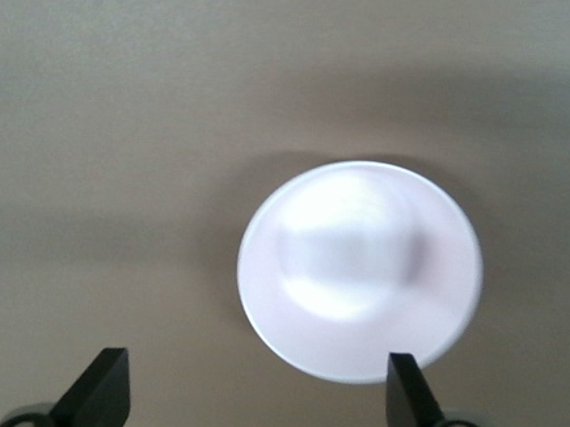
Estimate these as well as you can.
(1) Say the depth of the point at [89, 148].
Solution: 28.0 cm
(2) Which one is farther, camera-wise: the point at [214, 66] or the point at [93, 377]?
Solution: the point at [214, 66]
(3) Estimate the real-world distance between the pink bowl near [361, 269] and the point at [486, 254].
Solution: 7.2 cm
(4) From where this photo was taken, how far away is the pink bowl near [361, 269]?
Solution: 29.1 cm
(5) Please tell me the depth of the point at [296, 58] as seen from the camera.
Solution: 26.2 cm
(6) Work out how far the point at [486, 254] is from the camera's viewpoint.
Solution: 28.9 cm
